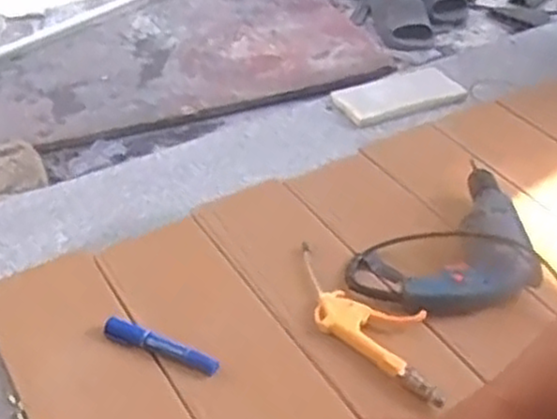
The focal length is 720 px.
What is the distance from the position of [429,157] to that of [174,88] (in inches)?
20.67

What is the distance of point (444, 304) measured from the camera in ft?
2.887

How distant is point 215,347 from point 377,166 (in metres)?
0.402

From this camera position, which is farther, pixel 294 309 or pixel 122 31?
pixel 122 31

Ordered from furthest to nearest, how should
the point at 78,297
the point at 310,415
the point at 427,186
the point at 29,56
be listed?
the point at 29,56 > the point at 427,186 > the point at 78,297 > the point at 310,415

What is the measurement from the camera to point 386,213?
1.039 m

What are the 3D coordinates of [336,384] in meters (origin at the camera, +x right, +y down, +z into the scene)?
(0.064, 0.194, 0.810)

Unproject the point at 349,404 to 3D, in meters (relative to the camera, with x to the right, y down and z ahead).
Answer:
(0.076, 0.211, 0.793)

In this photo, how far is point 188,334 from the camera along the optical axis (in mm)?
855

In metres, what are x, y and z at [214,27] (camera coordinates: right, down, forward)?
(-0.138, -0.391, 1.543)

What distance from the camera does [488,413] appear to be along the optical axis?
1.593 ft

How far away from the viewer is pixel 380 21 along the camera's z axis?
1.581 m

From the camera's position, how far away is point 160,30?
1.517 m

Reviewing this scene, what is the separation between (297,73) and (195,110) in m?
0.243

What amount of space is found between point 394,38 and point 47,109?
2.396 ft

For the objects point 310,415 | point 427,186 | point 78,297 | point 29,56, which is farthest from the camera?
point 29,56

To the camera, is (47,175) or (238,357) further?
(47,175)

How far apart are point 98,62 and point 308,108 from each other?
463 millimetres

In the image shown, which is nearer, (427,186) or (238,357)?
(238,357)

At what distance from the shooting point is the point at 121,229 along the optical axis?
1025 mm

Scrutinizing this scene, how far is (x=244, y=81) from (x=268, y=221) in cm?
47.2

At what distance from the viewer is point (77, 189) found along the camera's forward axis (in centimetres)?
107.6

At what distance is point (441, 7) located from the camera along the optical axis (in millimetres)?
1638
